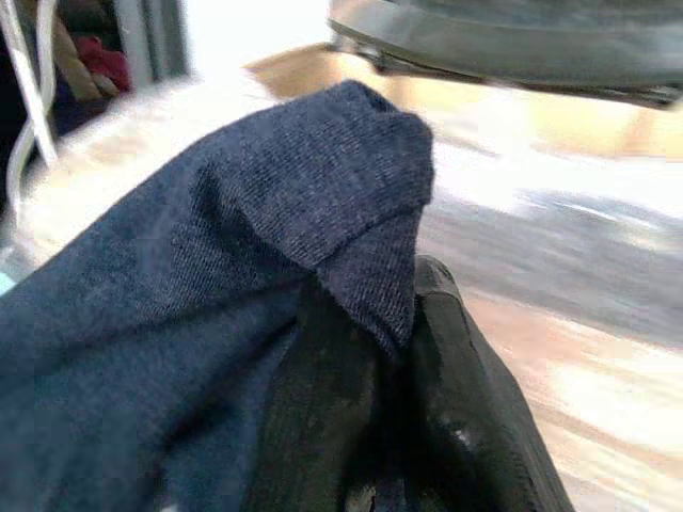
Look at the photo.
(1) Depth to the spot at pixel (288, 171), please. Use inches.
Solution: 2.6 in
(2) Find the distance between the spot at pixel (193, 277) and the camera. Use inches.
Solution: 3.0 in
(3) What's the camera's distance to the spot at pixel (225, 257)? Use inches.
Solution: 2.9 in
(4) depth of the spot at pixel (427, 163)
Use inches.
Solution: 2.5 in
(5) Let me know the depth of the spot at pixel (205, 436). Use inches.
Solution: 3.3 in
